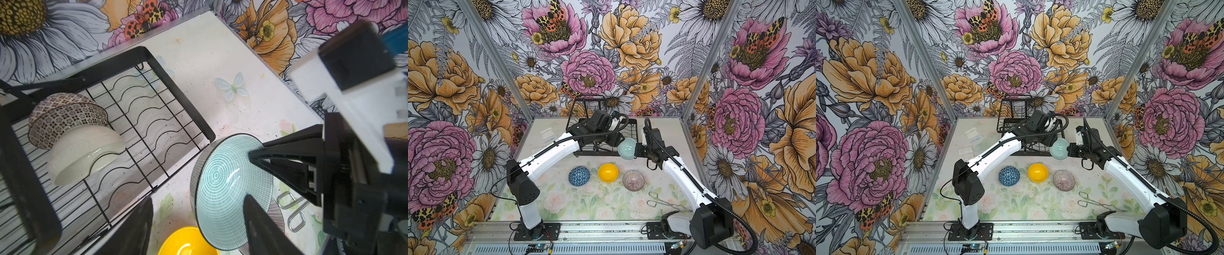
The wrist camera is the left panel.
Operator: How much reach is still needed along the approach axis to get level with the cream bowl at (84, 152) (millimetres)? Digits only.
Robot: 110
Operator: How much reach is still needed along the approach axis to get level with the mosaic bowl at (66, 119) (millimetres)? Digits only.
Robot: 158
Operator: How much reach is still needed along the approach axis to get level with the pale teal bowl at (225, 187) (millimetres)? Digits only.
Robot: 74
Operator: How far does the pale teal bowl at (225, 187) sit to either side of the jaws (millimetres)? Digits only. Count right as positive.
Robot: +38
Operator: Can you confirm the mosaic bowl at (66, 119) lies to the right of the end effector? (Y/N)
Robot: N.
